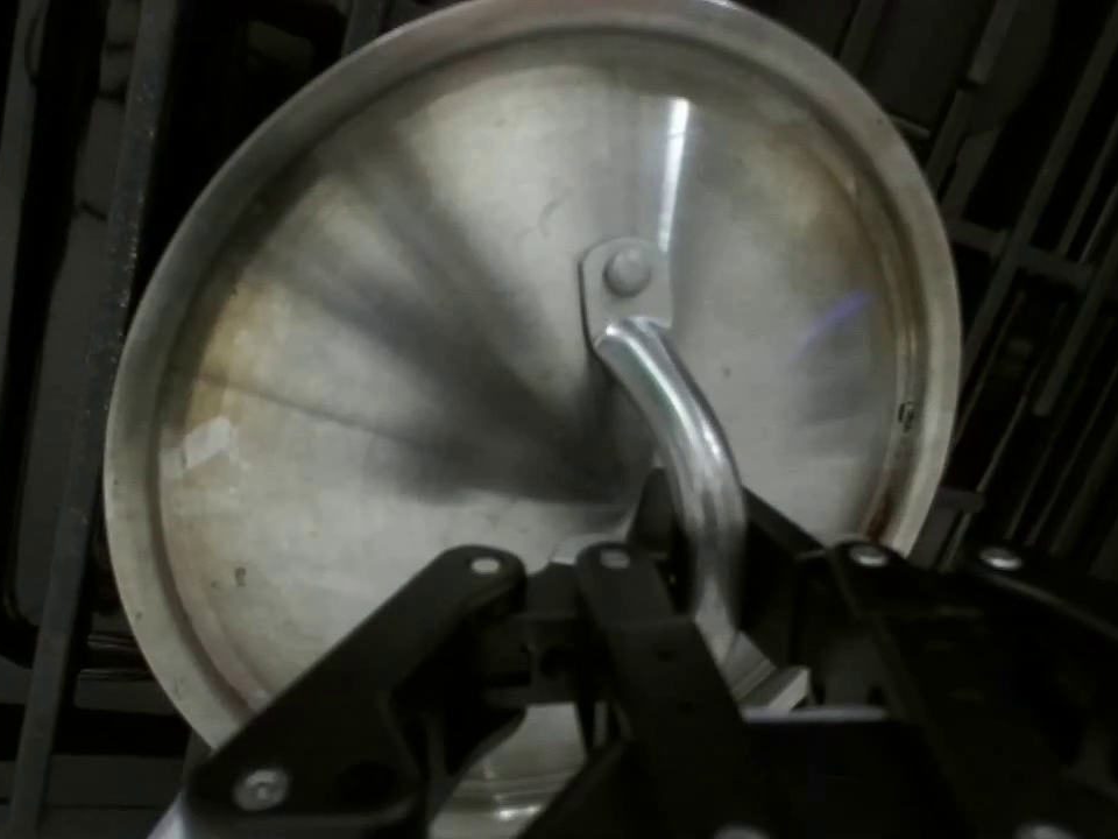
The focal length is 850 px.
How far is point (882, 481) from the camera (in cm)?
21.4
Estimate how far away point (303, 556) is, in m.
0.176
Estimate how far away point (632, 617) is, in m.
0.108
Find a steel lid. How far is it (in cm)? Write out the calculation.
Pixel: (340, 350)
Edge pixels: (106, 440), (934, 206)
Apparent size = √((934 − 106)² + (440 − 206)²) = 860 px
Physical size ≈ 18.0 cm
Distance = focal length × physical size / apparent size = 850 × 18.0 / 860 = 17.8 cm
